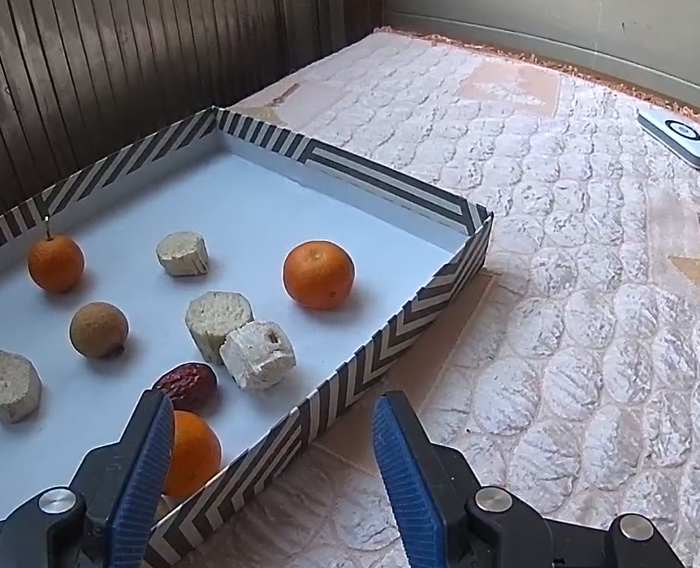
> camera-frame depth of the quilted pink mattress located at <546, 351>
Somewhere near 22.9 centimetres.
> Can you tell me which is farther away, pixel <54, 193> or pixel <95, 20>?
I think pixel <95, 20>.
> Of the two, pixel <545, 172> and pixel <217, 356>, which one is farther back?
Farther: pixel <545, 172>
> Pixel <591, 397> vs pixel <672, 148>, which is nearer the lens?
It looks like pixel <591, 397> is nearer.
